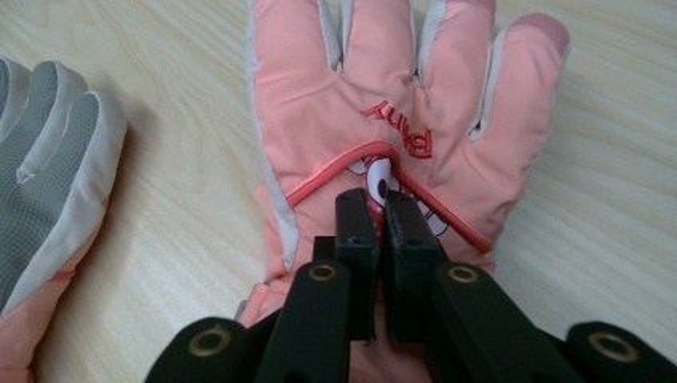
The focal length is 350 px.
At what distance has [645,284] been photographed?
118 millimetres

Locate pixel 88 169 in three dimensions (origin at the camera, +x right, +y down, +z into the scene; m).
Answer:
(-0.111, -0.009, 0.153)

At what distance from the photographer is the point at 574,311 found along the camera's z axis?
0.390ft

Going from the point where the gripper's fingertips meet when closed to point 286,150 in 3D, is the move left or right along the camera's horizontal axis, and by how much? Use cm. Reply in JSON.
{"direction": "left", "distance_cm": 2.5}

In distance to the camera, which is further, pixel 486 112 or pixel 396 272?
pixel 486 112

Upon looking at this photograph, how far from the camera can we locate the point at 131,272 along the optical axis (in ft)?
0.52

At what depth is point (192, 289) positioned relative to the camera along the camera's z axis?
149 mm

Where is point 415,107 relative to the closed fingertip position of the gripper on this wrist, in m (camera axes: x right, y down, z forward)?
(0.018, -0.036, 0.009)

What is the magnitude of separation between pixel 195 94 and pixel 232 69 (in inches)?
0.95

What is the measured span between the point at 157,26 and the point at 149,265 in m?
0.15

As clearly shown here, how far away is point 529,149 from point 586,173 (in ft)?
0.15

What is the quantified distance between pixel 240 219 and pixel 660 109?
17.9 cm

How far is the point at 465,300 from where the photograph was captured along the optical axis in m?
0.06

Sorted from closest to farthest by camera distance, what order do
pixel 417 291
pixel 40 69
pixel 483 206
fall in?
pixel 417 291 → pixel 483 206 → pixel 40 69

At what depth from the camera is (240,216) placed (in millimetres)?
157

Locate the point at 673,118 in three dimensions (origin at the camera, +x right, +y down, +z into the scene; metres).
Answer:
(0.131, -0.028, 0.135)

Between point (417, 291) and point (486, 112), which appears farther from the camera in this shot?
point (486, 112)

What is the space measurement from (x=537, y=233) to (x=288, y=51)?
114mm

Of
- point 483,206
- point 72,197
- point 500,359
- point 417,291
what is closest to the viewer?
point 500,359

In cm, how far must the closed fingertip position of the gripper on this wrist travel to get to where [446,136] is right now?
3.7

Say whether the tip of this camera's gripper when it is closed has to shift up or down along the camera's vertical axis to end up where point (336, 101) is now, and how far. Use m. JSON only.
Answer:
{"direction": "up", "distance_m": 0.036}

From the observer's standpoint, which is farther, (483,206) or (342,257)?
(483,206)

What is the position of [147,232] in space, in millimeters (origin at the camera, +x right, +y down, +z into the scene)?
(-90, 19, 163)

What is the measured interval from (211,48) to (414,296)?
0.18 meters

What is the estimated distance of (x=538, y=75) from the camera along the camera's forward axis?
0.353 feet

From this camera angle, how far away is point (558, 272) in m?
0.12

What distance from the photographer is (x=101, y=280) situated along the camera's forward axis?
0.522 ft
